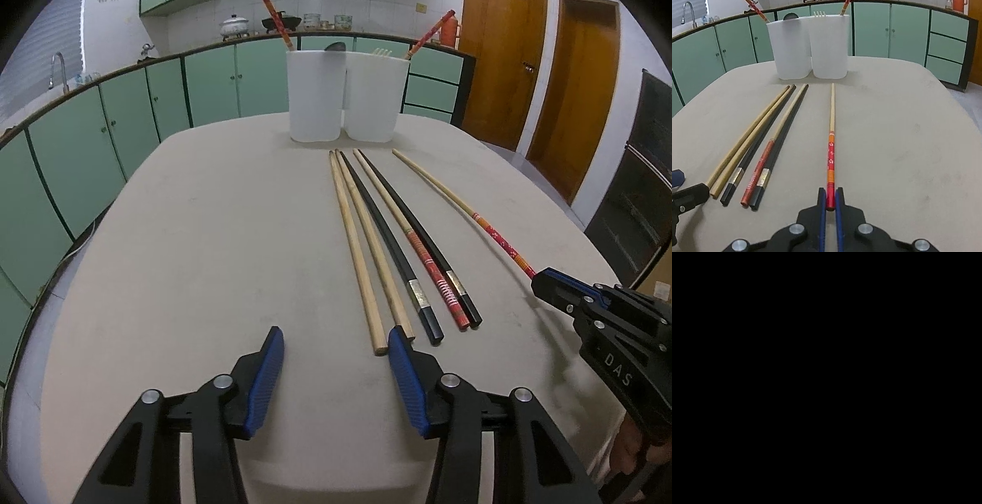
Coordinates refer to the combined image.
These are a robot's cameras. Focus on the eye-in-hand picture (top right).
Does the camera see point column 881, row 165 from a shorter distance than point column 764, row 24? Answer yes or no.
Yes.
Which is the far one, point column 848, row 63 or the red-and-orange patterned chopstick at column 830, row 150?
Point column 848, row 63.
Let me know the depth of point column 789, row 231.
Approximately 70 millimeters.
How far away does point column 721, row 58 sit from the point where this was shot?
Approximately 1373 millimeters.
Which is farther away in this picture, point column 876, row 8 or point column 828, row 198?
Point column 876, row 8.
